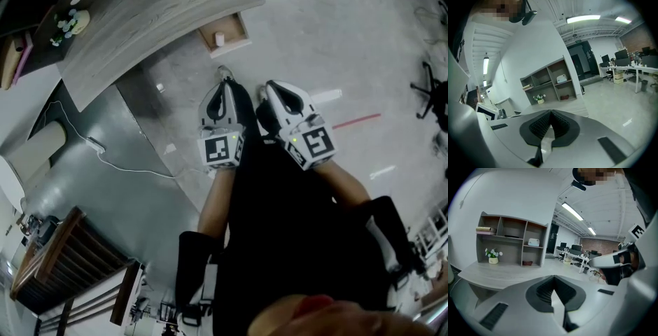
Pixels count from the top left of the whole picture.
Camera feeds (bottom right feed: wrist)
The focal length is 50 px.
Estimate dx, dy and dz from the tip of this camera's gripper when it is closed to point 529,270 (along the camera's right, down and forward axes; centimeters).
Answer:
(-28.2, 15.0, 40.0)

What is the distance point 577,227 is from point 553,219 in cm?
192.5

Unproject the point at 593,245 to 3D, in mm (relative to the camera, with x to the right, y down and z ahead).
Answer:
(3814, -697, 3954)

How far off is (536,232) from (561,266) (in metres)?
2.309

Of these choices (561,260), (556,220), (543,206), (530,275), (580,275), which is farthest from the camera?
(561,260)

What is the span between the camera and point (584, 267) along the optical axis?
295.7 cm

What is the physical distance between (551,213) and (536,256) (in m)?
0.702

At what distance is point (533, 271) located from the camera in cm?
51.3

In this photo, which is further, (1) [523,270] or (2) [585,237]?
(2) [585,237]

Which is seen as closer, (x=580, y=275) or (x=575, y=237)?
(x=580, y=275)

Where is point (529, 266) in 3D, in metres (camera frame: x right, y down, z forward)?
(-0.306, 0.184, 0.587)

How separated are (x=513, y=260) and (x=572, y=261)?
379.1 centimetres

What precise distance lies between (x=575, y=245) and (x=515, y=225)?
2599 mm

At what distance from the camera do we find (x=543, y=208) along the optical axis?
574 millimetres

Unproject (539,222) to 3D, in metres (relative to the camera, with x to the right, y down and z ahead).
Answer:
(-0.187, -0.404, 0.605)

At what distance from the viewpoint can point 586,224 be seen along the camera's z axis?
2.516 metres

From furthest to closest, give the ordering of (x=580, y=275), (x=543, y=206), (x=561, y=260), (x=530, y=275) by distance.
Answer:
(x=561, y=260), (x=580, y=275), (x=543, y=206), (x=530, y=275)

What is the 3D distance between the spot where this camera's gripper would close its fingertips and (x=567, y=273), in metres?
2.102

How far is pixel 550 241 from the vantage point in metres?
4.234

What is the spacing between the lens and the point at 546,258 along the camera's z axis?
3.471 meters

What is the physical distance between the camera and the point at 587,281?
1.513 metres

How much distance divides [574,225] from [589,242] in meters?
2.593

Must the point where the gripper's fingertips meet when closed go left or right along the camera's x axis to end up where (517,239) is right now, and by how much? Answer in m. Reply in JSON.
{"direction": "left", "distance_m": 0.375}

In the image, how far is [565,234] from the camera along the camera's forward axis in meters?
4.100

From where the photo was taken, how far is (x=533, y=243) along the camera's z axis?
55.9 cm

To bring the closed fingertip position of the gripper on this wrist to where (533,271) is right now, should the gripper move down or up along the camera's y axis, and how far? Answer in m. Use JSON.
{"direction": "down", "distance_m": 0.164}

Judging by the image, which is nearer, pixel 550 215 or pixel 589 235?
pixel 550 215
